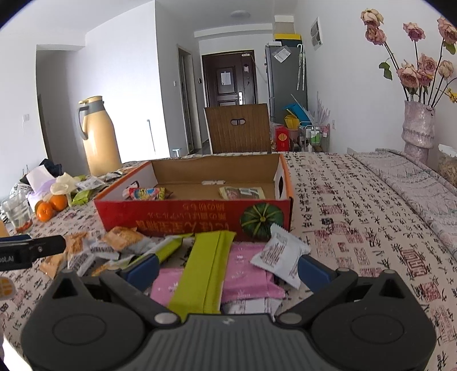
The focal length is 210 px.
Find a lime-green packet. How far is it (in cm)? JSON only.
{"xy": [208, 265], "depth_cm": 21.1}
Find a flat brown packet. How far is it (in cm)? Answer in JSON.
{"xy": [243, 193], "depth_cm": 41.9}
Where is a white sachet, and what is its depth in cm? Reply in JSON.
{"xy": [281, 254], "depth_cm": 23.1}
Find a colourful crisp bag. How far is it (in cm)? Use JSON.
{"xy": [146, 193], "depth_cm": 41.9}
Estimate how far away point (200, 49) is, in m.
3.846
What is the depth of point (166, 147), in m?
2.844
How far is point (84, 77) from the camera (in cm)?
237.7
